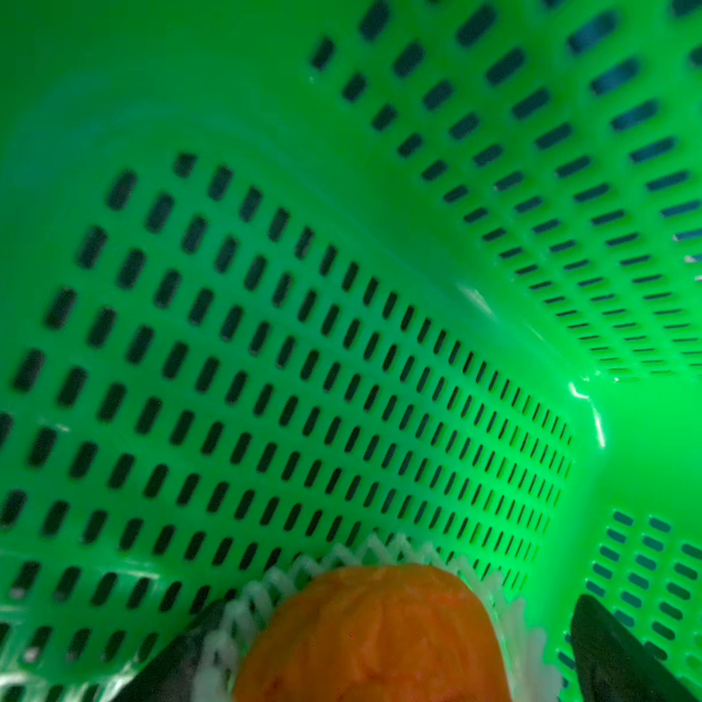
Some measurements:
Tell me if the tool tip is pointed at the green perforated basket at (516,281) with no more than 40 millimeters of miss. Answer in JSON. -> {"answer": false}
Looking at the image, how far left or right of the fingertips is the orange, in millimeters? Answer in JSON. Use signs: + is right. -> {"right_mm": -5}
Tell me how much farther the gripper must advance to line up with the green perforated basket. Answer in millimeters. Answer in JSON. -> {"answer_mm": 51}
How far is the orange from where the picture was taken, in millimeters? Answer in JSON. -> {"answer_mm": 81}
